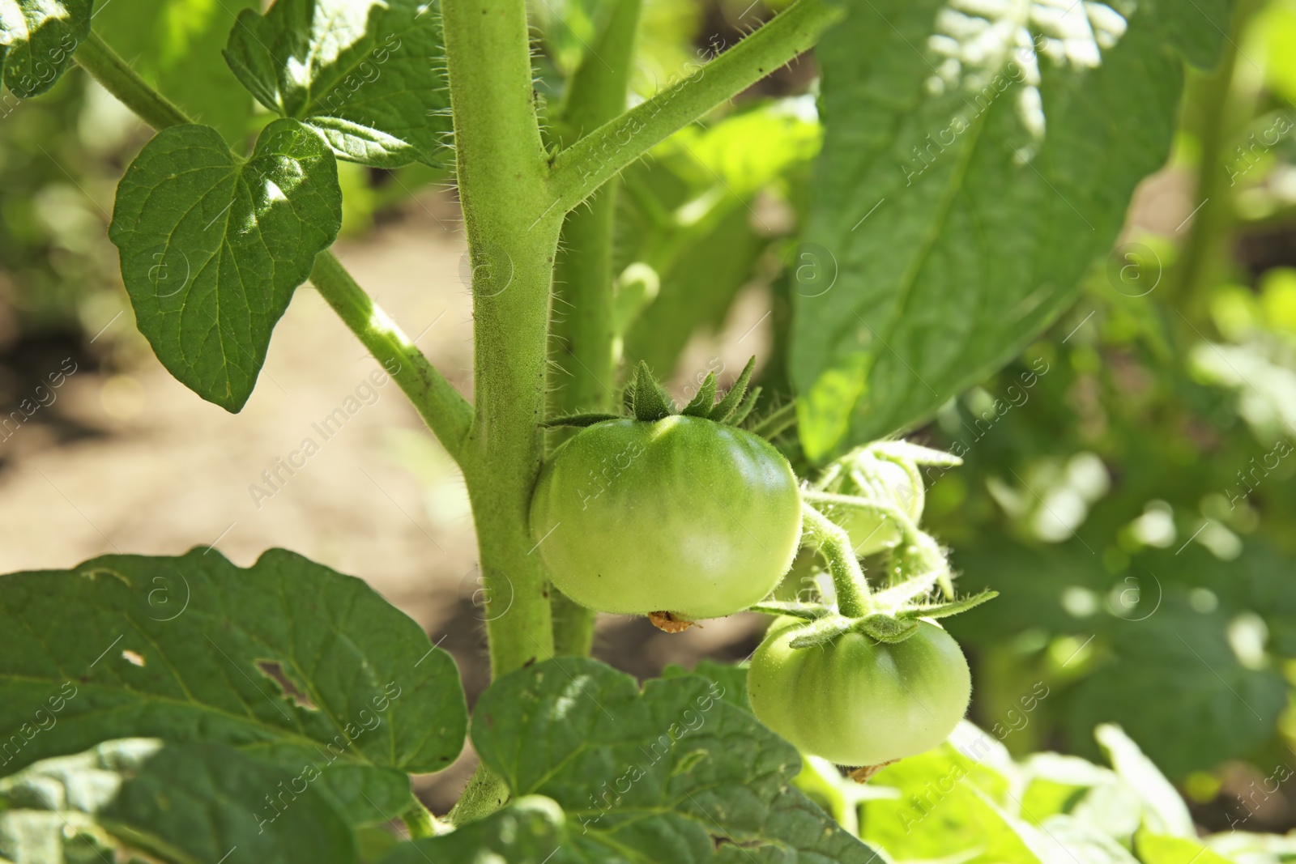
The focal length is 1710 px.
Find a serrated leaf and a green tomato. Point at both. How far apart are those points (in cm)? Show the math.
Serrated leaf: pixel (220, 248), depth ≈ 36.8 cm
Green tomato: pixel (667, 517), depth ≈ 35.5 cm
Difference across the image ≈ 11.1 cm
Depth difference = 36.8 − 35.5 = 1.3 cm
Total distance = √(difference across the image² + depth difference²) = √(11.1² + 1.3²) = 11.2 cm
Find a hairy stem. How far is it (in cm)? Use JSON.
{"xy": [394, 354], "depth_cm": 38.6}
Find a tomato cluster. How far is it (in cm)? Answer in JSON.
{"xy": [744, 543], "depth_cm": 35.7}
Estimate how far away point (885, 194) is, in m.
0.308
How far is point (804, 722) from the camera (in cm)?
38.1
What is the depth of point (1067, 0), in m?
0.317
